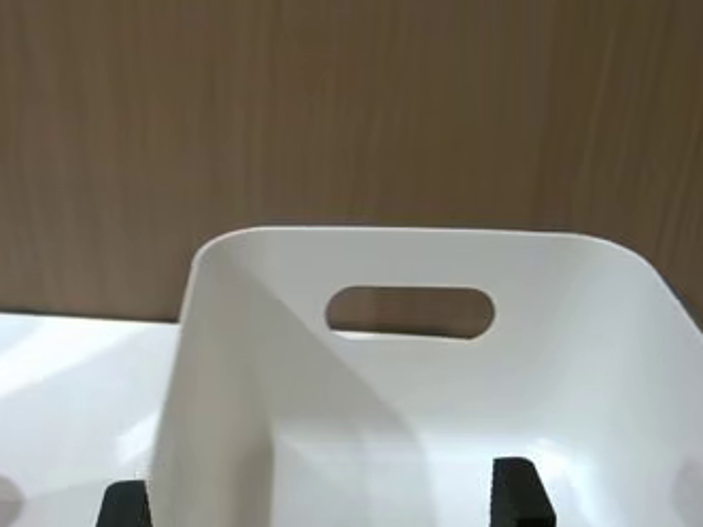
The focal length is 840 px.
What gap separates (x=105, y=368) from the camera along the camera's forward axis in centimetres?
46.1

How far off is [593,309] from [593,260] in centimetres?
2.3

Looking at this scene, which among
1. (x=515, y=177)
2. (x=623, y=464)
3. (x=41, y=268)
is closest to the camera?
(x=623, y=464)

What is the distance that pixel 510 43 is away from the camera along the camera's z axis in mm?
404

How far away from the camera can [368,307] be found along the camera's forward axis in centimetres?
48.9

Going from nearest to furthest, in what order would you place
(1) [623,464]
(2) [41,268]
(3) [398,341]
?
1. (1) [623,464]
2. (3) [398,341]
3. (2) [41,268]

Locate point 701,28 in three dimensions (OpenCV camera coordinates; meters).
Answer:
(0.164, -0.110, 0.397)

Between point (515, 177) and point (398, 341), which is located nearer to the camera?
point (398, 341)

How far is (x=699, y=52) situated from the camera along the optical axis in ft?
1.32

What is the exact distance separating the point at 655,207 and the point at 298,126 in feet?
0.63

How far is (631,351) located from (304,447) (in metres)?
0.16

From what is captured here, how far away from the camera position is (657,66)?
0.41 meters

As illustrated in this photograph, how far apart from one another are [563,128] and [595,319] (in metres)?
0.10

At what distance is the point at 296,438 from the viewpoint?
0.41 meters

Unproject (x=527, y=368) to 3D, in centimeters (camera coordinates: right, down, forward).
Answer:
(8.3, 5.0, 40.4)

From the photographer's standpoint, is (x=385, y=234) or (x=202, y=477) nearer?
(x=202, y=477)

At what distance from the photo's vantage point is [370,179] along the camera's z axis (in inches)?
17.55

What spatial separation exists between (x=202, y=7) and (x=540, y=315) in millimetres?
217

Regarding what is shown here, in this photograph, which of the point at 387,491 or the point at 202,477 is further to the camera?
the point at 387,491

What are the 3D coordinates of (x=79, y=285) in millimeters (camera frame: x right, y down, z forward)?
(-161, 13, 489)

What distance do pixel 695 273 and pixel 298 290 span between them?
0.23 metres

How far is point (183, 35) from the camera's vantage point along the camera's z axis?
0.41m

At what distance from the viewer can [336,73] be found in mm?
415
